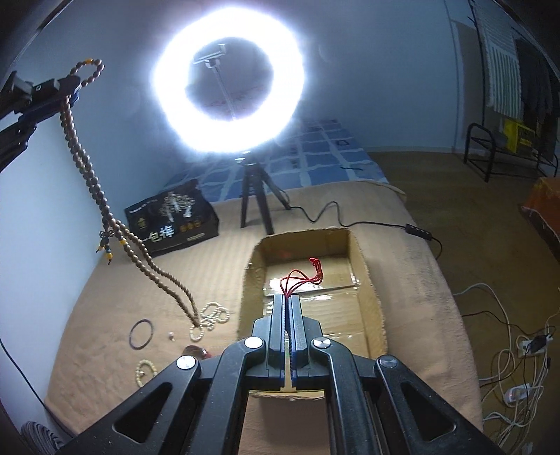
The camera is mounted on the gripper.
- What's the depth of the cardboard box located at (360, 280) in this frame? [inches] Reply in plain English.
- Looking through the camera, the cardboard box located at (360, 280) is about 12.4 inches away.
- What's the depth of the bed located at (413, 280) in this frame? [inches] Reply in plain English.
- Looking through the camera, the bed located at (413, 280) is about 12.7 inches away.
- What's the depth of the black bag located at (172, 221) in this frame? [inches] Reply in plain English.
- Looking through the camera, the black bag located at (172, 221) is about 19.2 inches away.
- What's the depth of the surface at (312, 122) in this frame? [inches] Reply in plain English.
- Looking through the camera, the surface at (312, 122) is about 52.0 inches away.
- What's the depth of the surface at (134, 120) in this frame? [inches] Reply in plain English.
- Looking through the camera, the surface at (134, 120) is about 29.2 inches away.
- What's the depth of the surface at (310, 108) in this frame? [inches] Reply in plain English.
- Looking through the camera, the surface at (310, 108) is about 54.4 inches away.
